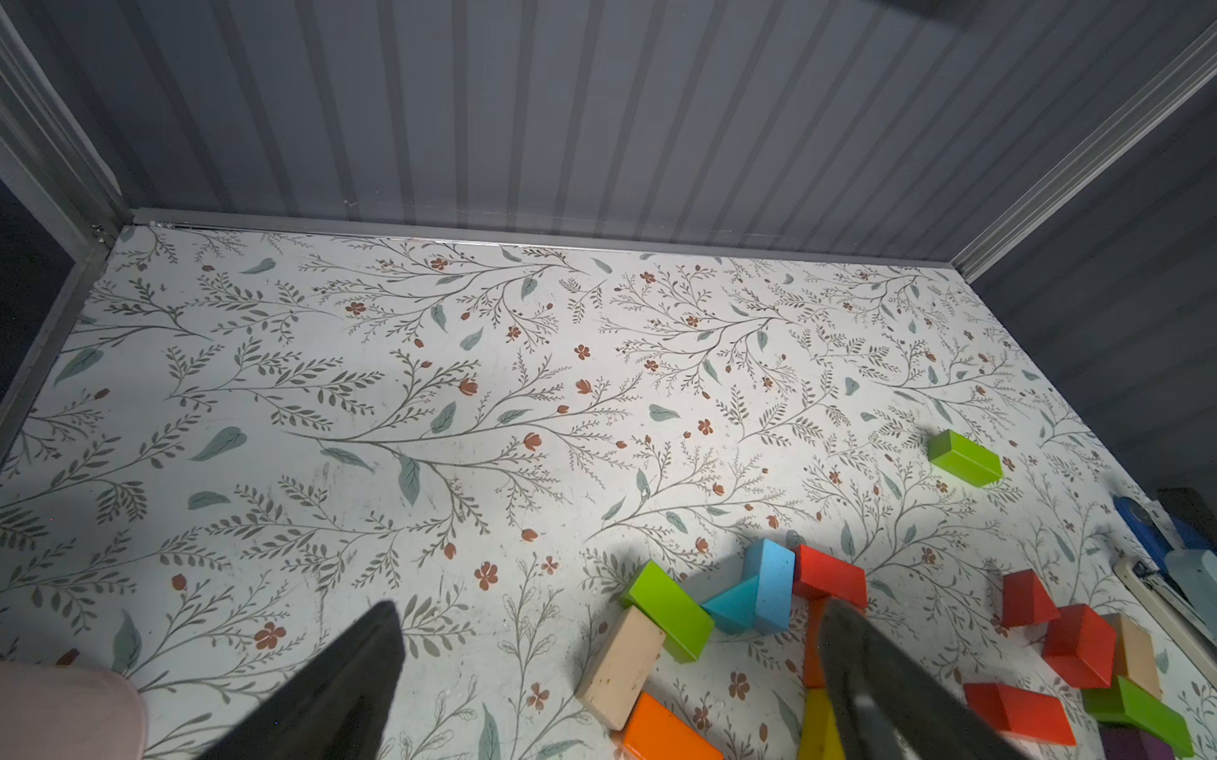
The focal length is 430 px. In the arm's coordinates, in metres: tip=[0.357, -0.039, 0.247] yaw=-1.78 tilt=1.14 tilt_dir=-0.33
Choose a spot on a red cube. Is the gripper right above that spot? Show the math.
Red cube: at (826, 576)
Spot straight below the gripper: (520, 689)
Error right in the image ≈ 0.230 m
Error up in the image ≈ 0.069 m
Image right, in the arm's axes = (cos(yaw), sin(yaw)) = (cos(-1.78), sin(-1.78)) = (-0.208, -0.978)
Image up, in the arm's axes = (-sin(yaw), cos(yaw)) = (0.978, -0.208)
Move = error right × image right + error up × image up = 0.230 × (-0.208, -0.978) + 0.069 × (0.978, -0.208) = (0.020, -0.239) m
Target = tip + move = (0.357, -0.039) + (0.020, -0.239) = (0.377, -0.278) m
Length of the move = √(0.020² + (-0.239)²) = 0.240 m
Lined up (within 0.02 m)? 0.240 ≥ 0.02, so no
